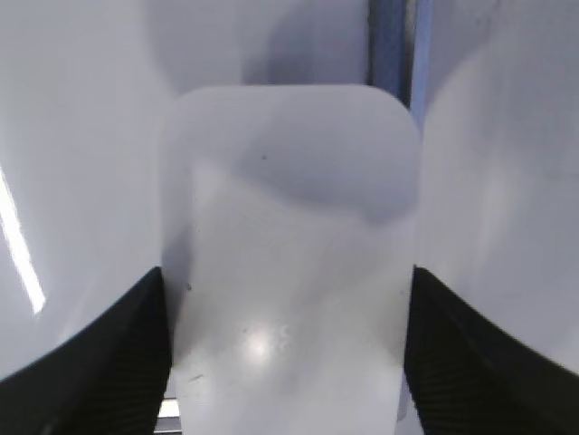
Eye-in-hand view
1. Taking depth into account, what's the distance between the spot at (102, 14) and the eraser near (289, 253)?
9.2 cm.
2. Taking depth into account, what's the distance between the spot at (222, 243) and the spot at (333, 144)?
3.4 cm.
3. Taking depth into account, what's the distance between the spot at (184, 280) and the spot at (118, 241)?
7.1 cm.
4. Taking depth into account, what's the distance between the spot at (366, 386) and the spot at (289, 400)?
2.0 cm.
5. What's the distance to the eraser near (289, 253) from the camera position?
10.4 cm.
6. Give me the range from the camera to the spot at (333, 144).
9.8 cm.
7. How far off is the spot at (102, 14) from whoever took this picture?
13.3 cm.
8. From this vantage point, how far off is the spot at (222, 243)?
10.4 cm.
